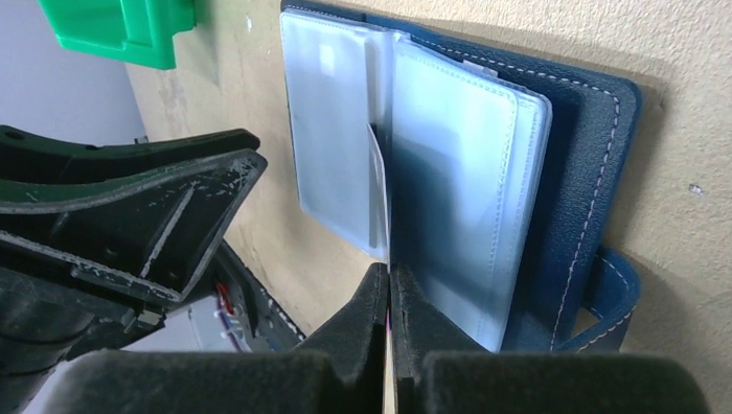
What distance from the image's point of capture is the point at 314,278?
298 millimetres

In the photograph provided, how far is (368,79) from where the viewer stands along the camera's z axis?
15.9cm

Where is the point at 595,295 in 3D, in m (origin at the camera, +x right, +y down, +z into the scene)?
(0.060, 0.023, 0.114)

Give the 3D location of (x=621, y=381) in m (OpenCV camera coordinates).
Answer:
(0.019, 0.013, 0.032)

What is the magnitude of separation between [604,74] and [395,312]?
0.070 metres

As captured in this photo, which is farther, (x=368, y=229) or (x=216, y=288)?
(x=216, y=288)

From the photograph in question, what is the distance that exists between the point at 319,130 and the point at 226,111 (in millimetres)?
159

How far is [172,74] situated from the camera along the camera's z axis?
0.414 metres

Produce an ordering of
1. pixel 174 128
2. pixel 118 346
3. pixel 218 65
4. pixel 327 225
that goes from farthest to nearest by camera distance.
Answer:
pixel 174 128 > pixel 118 346 > pixel 218 65 > pixel 327 225

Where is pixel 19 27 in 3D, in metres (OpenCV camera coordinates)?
(-0.406, -0.210, 0.563)

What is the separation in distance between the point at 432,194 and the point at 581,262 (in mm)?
50

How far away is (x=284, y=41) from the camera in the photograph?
0.614 feet

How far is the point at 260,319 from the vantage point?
440 millimetres

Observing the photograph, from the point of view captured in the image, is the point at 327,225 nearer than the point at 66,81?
Yes

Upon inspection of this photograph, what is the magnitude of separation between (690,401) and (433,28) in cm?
12.9

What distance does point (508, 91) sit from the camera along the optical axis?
0.107m

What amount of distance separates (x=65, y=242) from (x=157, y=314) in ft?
0.167

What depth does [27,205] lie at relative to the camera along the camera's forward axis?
189mm

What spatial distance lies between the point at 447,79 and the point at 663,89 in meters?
0.053

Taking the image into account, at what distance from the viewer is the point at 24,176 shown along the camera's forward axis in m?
0.224

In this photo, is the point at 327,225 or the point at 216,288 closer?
the point at 327,225

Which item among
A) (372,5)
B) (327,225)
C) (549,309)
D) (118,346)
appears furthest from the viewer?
(118,346)

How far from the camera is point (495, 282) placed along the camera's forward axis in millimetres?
128
